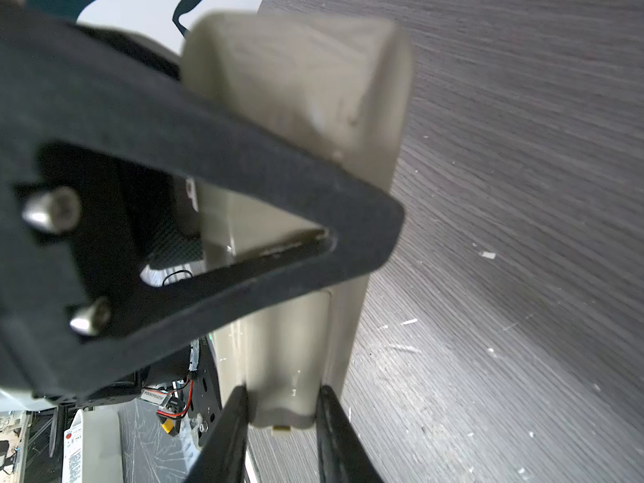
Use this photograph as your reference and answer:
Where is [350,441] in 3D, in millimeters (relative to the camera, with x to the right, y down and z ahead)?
(7, 48, 71)

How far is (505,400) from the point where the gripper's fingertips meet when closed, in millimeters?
122

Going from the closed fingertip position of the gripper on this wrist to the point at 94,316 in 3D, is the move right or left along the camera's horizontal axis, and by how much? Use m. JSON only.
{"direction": "left", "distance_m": 0.028}

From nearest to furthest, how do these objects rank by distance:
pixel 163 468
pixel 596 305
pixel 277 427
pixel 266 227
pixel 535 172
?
pixel 266 227
pixel 277 427
pixel 596 305
pixel 535 172
pixel 163 468

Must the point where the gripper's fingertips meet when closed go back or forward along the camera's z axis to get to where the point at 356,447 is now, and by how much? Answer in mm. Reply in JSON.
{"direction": "back", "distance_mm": 24}

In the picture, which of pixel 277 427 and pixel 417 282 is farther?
pixel 417 282

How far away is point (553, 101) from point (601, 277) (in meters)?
0.08

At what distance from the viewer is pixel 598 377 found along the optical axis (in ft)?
0.44

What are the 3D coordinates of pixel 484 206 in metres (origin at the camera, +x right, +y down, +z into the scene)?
(0.090, -0.018, 0.169)

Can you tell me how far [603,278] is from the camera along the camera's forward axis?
0.14 meters

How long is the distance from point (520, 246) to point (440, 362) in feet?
0.24

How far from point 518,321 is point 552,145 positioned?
8.5cm

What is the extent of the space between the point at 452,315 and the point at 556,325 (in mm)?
43

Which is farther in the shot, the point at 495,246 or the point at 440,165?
the point at 440,165

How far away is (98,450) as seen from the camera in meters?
0.42

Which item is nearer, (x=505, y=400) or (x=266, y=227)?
(x=266, y=227)

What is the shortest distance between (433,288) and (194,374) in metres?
0.29

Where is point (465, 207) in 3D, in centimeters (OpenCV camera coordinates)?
(8.3, -1.9, 17.4)

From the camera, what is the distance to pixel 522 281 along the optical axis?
0.15 meters

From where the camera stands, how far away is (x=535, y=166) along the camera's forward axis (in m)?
0.16

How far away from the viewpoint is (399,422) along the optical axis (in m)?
0.18

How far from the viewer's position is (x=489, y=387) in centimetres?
15.4

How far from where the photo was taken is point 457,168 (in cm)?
18.0

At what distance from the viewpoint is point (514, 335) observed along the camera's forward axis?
0.498ft

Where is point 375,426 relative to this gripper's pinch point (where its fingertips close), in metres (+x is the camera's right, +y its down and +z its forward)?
(0.050, 0.064, 0.093)

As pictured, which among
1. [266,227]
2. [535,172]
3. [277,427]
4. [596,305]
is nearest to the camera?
[266,227]
